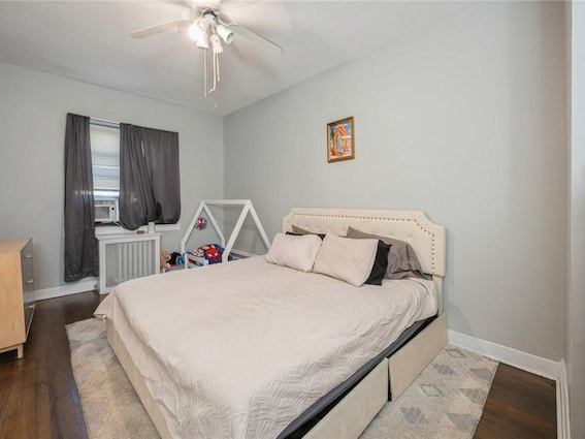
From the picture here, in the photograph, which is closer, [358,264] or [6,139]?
[358,264]

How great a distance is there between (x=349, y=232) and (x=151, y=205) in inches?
110

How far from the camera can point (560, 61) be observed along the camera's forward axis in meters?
1.74

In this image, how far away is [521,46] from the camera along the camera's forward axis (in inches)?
73.4

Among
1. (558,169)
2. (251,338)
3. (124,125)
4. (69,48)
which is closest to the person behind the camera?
(251,338)

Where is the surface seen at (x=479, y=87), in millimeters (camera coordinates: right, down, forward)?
(1360, -967, 2026)

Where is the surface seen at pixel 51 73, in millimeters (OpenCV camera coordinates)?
(-2748, -1652, 2912)

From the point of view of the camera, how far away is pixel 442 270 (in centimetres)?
217

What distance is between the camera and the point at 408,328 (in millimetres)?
1832

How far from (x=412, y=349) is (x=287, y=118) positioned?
2.83 meters

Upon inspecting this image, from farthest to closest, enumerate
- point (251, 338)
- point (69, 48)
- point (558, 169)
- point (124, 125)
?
point (124, 125), point (69, 48), point (558, 169), point (251, 338)

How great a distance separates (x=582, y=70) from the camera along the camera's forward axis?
1233 mm

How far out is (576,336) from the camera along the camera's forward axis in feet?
4.01

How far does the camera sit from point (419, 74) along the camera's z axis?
230 cm

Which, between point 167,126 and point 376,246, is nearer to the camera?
point 376,246

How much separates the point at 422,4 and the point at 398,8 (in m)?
0.16

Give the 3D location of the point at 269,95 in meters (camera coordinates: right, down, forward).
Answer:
(-0.32, -1.68, 3.63)

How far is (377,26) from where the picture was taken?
2218 millimetres

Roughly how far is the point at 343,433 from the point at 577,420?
39.6 inches

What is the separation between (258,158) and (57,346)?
2970 millimetres

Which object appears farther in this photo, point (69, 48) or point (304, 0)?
point (69, 48)

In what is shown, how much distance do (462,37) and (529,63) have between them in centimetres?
51

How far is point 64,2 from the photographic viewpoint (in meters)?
1.85
